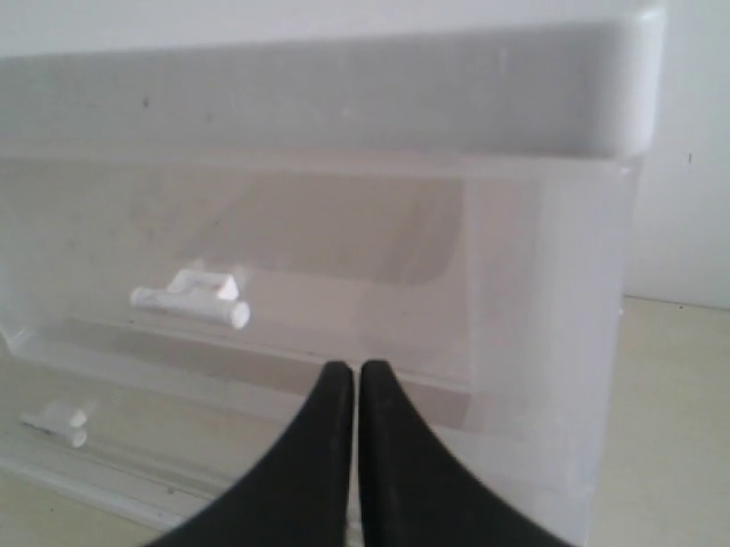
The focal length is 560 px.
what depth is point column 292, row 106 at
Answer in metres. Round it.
0.09 metres.

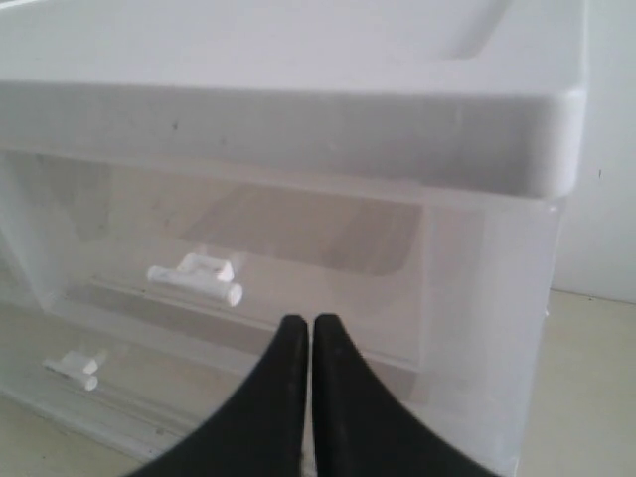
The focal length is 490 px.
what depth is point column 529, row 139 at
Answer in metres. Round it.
0.08 metres.

